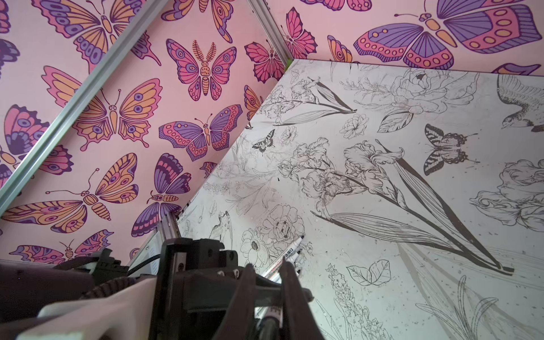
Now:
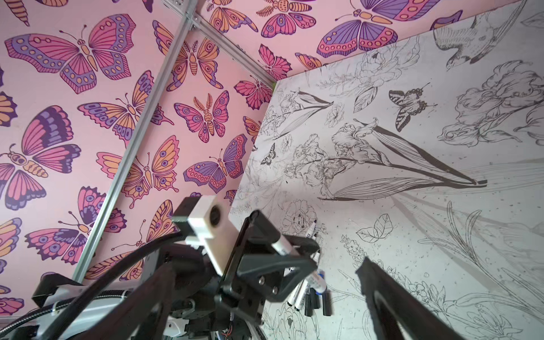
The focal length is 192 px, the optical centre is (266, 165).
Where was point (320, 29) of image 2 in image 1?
[371, 19]
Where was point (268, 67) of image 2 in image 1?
[289, 39]
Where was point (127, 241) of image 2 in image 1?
[70, 188]
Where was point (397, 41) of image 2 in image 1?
[450, 70]
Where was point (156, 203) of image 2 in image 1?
[117, 153]
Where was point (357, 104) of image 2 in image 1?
[384, 125]
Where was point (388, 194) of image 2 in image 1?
[395, 240]
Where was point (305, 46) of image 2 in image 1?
[343, 32]
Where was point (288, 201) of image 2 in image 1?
[275, 202]
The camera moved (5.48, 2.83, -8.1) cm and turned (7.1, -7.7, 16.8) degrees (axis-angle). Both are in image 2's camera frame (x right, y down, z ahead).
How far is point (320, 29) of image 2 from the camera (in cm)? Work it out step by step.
Same point in image 1: (371, 19)
Lens distortion: small, but non-square pixels can throw off triangulation
Depth ~ 51.1 cm
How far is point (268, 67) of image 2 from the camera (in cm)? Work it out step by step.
Same point in image 1: (289, 39)
Lens distortion: small, but non-square pixels can throw off triangulation
Depth ~ 79.2 cm
